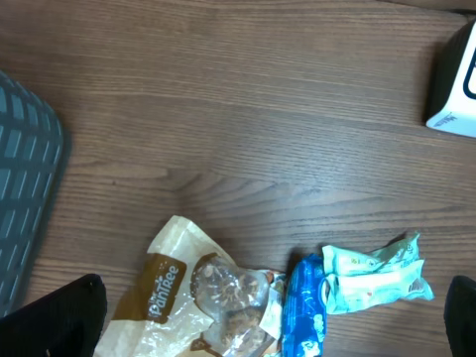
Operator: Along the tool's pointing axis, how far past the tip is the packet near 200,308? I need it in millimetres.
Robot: 180 millimetres
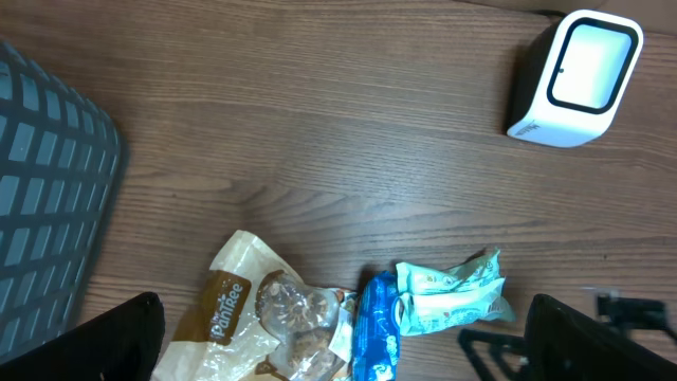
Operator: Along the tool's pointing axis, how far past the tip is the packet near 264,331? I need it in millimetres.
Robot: 179 millimetres
